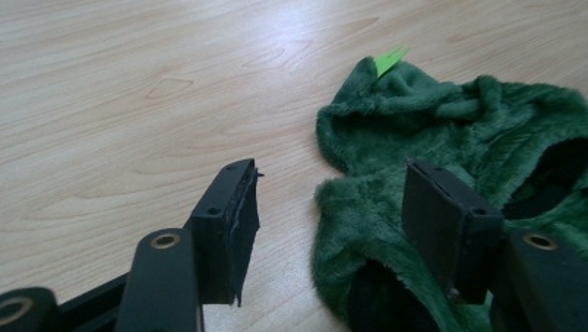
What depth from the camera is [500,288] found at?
0.218ft

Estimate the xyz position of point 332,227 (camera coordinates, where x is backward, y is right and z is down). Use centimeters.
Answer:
(-15.0, 1.8, 2.9)

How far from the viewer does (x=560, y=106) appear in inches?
6.58

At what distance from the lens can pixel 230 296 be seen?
7.7cm

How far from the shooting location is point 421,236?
0.089 meters

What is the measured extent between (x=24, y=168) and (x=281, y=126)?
0.141m

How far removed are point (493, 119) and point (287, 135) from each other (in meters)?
0.116

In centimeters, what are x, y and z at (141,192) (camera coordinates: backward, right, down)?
(-16.5, -8.0, 1.4)

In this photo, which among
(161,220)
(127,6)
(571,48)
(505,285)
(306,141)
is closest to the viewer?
(505,285)

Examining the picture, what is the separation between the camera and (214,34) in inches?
9.47

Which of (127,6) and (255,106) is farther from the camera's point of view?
(127,6)

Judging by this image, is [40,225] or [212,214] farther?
[40,225]

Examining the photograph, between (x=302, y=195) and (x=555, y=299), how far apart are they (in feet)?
0.421

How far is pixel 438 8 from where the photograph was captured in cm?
29.2

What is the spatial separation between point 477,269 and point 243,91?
175mm

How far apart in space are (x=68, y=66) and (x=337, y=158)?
18.7cm

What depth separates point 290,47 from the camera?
9.47 inches

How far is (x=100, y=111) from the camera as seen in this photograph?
0.191m

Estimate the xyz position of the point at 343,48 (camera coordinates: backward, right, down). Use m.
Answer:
(-0.245, 0.038, -0.091)

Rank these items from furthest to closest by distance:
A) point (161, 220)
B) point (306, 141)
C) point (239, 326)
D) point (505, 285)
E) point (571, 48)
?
point (571, 48) → point (306, 141) → point (161, 220) → point (239, 326) → point (505, 285)

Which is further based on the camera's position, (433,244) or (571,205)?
(571,205)

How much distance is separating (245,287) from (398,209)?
8.0 centimetres

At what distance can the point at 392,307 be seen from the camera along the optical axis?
0.124 meters
